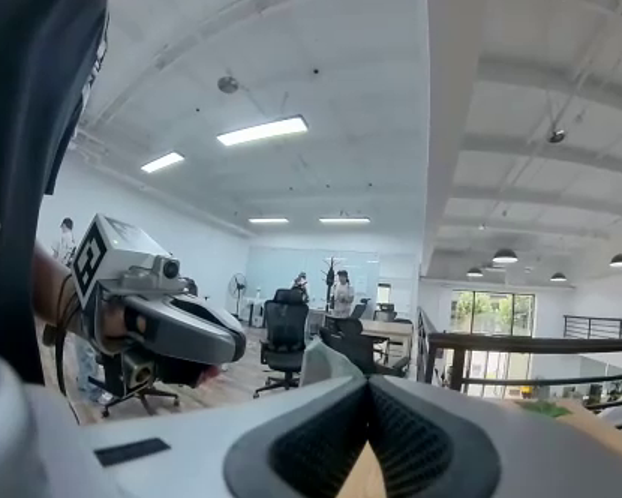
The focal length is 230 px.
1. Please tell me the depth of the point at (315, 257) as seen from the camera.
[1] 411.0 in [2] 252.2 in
[2]
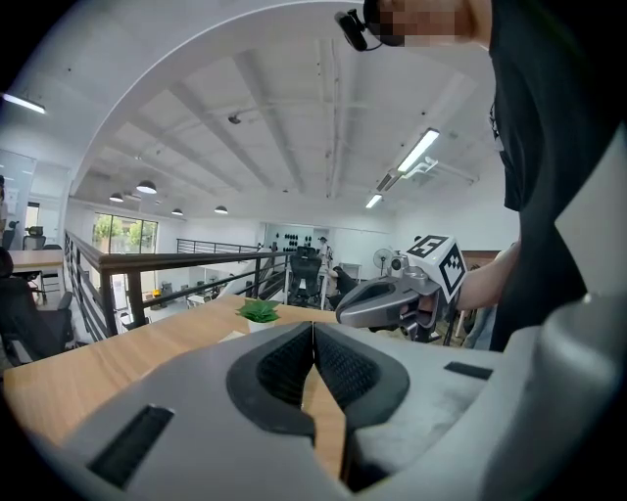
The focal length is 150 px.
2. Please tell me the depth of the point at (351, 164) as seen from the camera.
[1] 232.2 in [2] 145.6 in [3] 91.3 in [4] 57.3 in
[2]
